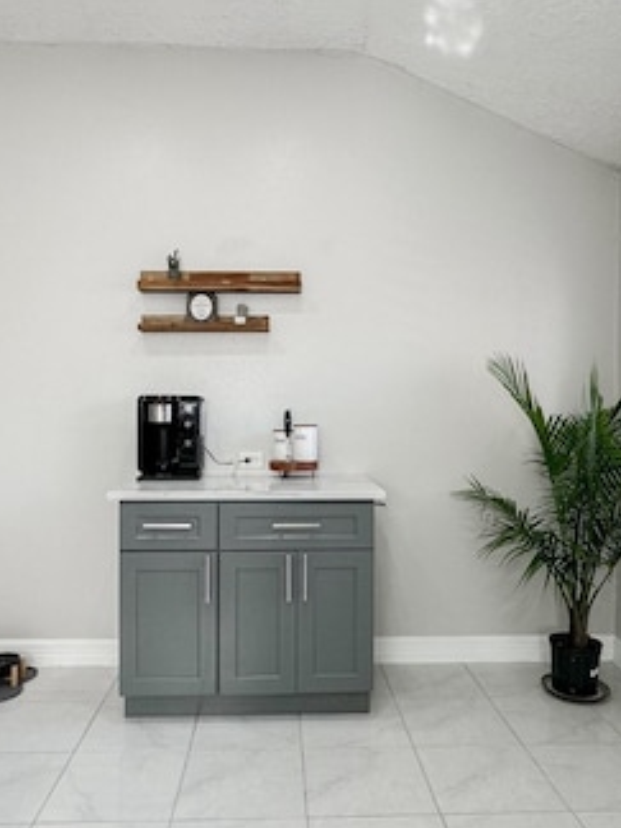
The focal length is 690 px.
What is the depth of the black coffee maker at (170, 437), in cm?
311.1
